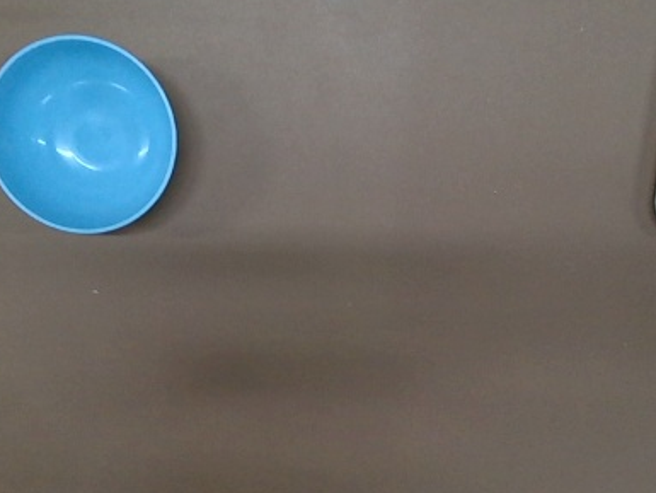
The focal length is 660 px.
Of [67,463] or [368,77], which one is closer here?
[368,77]

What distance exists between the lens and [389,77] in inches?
19.97

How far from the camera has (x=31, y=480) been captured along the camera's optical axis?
553 mm

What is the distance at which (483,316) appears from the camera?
54.3 centimetres

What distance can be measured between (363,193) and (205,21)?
17.4 cm

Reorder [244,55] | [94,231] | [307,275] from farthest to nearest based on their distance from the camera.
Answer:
[307,275] → [244,55] → [94,231]

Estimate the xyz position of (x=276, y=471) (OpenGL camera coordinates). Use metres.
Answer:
(-0.045, -0.195, -0.560)

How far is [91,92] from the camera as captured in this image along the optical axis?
0.483 meters

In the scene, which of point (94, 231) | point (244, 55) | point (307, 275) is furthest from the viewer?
point (307, 275)

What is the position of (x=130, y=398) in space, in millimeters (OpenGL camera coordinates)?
(-167, -128, -544)

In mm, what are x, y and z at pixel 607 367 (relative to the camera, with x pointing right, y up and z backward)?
(235, -102, -556)

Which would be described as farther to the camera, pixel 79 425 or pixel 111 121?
pixel 79 425

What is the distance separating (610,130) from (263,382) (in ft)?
1.118

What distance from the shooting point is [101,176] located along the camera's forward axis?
19.61 inches

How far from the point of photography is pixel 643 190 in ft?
1.741

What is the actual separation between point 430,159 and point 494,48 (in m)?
0.093

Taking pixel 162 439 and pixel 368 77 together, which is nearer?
pixel 368 77

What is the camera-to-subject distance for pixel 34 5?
487 mm

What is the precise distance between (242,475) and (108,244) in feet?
0.744

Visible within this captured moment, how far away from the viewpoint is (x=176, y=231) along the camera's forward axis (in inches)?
20.50

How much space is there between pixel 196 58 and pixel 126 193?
11.3cm

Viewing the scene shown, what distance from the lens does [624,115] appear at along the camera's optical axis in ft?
1.705

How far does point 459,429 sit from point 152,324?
0.273 m
